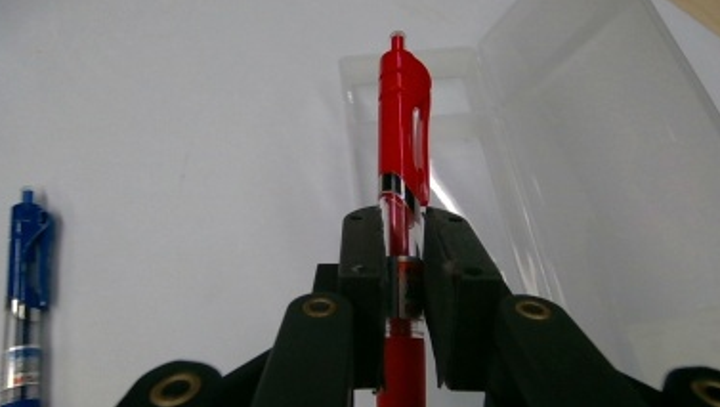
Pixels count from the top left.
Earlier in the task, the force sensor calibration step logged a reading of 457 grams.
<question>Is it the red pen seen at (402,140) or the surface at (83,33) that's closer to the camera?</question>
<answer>red pen seen at (402,140)</answer>
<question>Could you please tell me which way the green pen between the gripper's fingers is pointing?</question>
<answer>That pen is red, not green.</answer>
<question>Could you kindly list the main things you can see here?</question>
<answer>Red pen, blue pen, clear plastic container, black gripper</answer>
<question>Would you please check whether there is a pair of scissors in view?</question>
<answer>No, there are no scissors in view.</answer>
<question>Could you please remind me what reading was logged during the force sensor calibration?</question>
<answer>The logged reading was 457 grams.</answer>
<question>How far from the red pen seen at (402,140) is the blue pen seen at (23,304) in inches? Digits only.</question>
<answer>6.8</answer>
